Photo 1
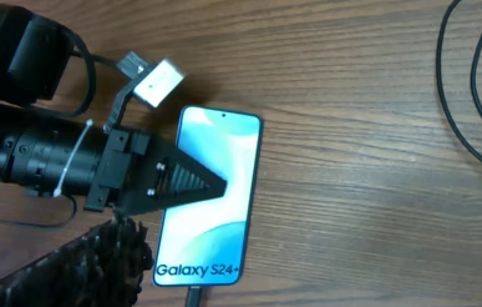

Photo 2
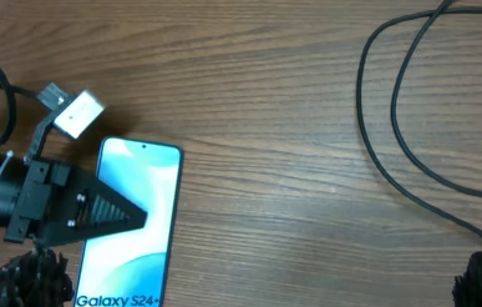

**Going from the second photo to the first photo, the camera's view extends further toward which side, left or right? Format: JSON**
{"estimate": "left"}

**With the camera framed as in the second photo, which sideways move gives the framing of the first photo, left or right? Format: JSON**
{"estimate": "left"}

